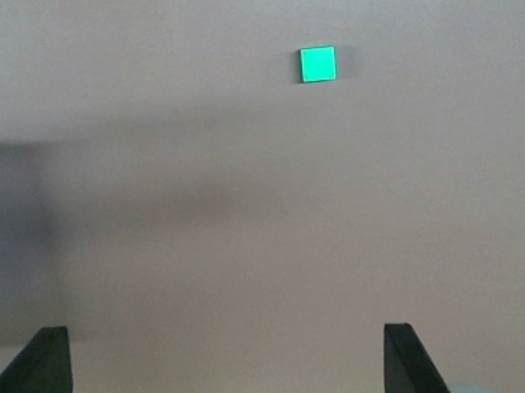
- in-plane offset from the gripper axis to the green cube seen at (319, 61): Right 76 millimetres; up 96 millimetres.
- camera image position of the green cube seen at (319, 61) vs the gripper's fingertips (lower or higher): Higher.
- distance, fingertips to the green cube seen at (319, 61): 443 millimetres.
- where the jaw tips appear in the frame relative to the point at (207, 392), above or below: Above.
